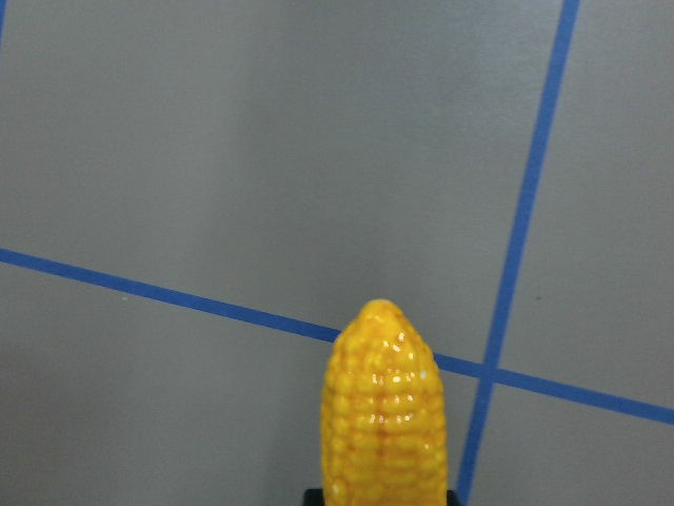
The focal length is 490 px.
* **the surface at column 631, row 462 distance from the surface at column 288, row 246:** 27.0 cm
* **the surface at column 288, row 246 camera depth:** 34.2 cm
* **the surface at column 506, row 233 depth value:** 32.1 cm
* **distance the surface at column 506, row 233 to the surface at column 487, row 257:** 2.0 cm
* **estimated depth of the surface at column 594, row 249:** 31.3 cm
